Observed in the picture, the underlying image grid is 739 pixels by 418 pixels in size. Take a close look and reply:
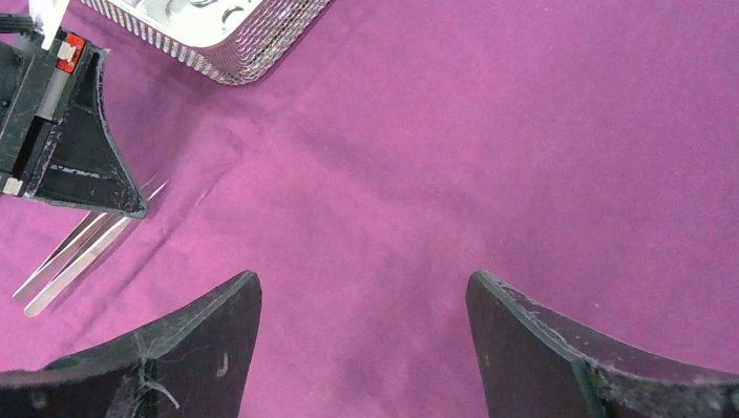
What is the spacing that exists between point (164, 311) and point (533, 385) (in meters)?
0.294

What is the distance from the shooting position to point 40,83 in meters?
0.243

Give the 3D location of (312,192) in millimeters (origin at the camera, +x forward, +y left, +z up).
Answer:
(338, 43, 12)

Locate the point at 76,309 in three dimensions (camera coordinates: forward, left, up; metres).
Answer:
(0.330, 0.218, -0.074)

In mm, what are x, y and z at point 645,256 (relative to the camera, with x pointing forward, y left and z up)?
(289, -176, -31)

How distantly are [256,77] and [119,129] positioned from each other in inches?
5.06

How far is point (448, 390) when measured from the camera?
27.6 centimetres

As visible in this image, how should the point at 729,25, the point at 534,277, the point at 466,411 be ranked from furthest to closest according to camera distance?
the point at 729,25, the point at 534,277, the point at 466,411

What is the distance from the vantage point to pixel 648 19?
355mm

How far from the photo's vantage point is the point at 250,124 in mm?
369

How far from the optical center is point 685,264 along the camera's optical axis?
0.284m

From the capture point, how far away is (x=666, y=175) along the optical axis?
306 mm

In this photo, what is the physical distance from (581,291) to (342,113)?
214 mm

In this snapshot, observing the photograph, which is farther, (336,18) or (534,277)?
(336,18)

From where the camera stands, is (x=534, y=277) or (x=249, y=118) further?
(x=249, y=118)

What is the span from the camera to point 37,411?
0.049 m

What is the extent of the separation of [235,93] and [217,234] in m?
0.124

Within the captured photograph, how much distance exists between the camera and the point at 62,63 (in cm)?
24.9

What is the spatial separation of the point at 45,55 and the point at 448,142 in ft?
0.831

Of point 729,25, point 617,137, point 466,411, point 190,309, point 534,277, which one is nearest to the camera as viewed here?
point 190,309

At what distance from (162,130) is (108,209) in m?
0.095

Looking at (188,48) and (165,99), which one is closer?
(188,48)

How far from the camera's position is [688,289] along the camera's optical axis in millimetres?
278
